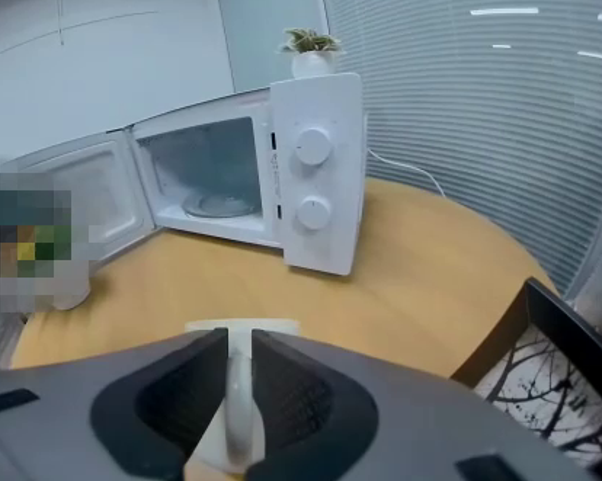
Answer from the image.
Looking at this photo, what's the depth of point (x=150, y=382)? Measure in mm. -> About 51 mm
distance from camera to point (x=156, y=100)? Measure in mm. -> About 1342 mm
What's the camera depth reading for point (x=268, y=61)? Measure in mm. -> About 1152 mm
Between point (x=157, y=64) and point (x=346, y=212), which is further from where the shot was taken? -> Point (x=157, y=64)
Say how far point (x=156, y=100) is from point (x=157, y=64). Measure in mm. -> About 327 mm
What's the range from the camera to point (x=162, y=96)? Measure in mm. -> About 1355 mm
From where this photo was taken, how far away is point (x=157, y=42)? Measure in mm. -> About 1143 mm
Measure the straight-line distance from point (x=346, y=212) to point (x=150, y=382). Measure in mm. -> About 240 mm
